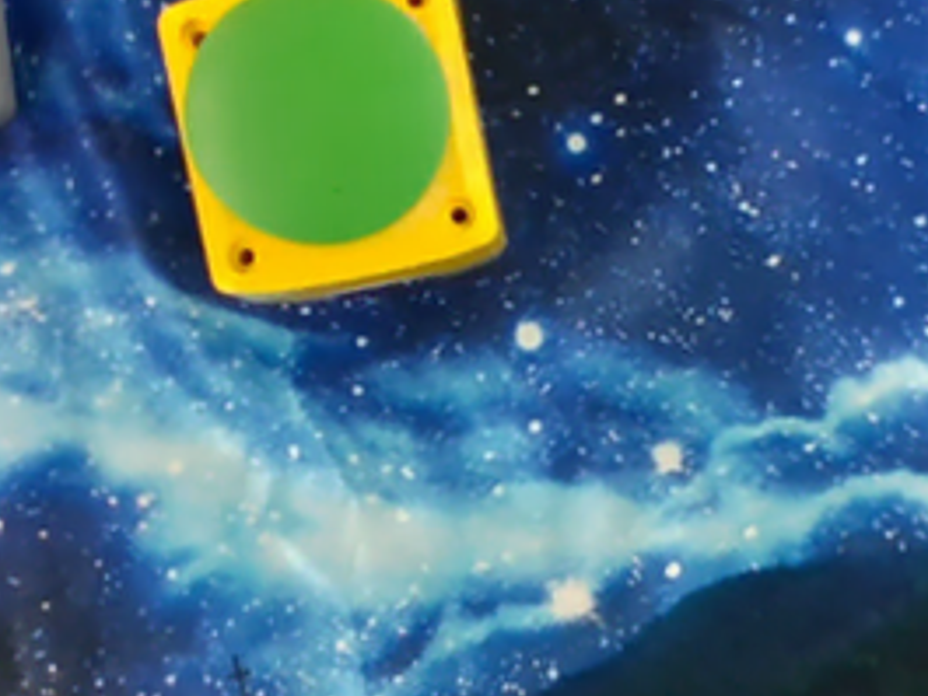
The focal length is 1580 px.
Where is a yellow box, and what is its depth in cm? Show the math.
Location: (446, 236)
Endpoints: (188, 161), (473, 102)
Span in the image = √((473 − 188)² + (161 − 102)²) = 291 px
True span ≈ 6.9 cm
Distance = focal length × true span ÷ span in the image = 1580 × 6.9 ÷ 291 = 37.5 cm
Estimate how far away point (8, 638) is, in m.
0.440
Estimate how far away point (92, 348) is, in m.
0.439
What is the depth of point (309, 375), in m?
0.441
